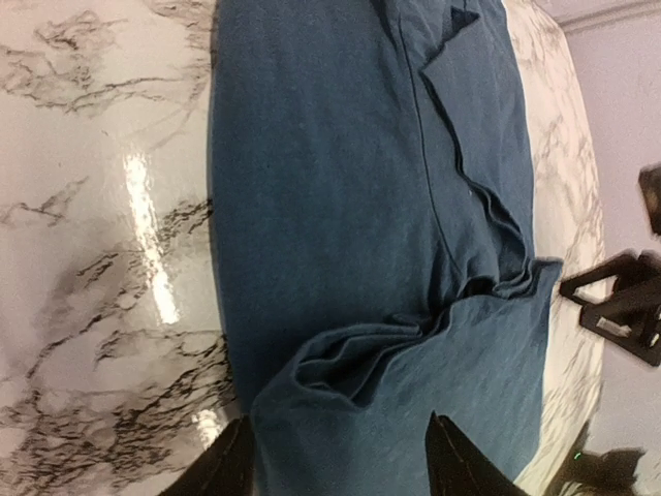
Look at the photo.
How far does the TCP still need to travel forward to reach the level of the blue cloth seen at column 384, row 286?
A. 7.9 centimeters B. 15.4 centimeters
A.
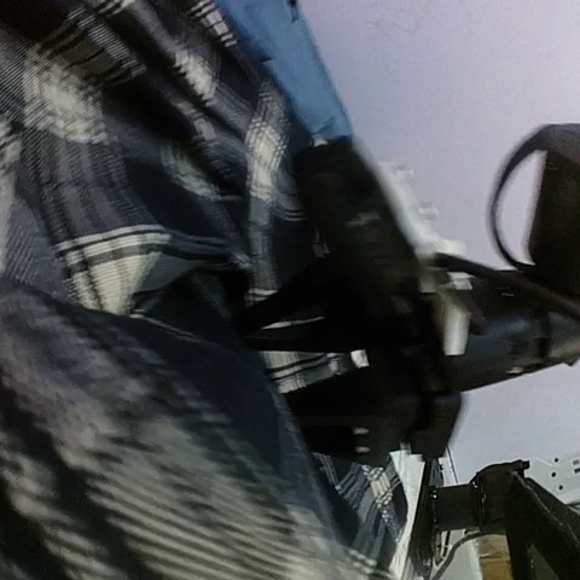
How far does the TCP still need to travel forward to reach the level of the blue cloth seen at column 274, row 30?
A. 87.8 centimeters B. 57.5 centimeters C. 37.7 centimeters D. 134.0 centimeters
C.
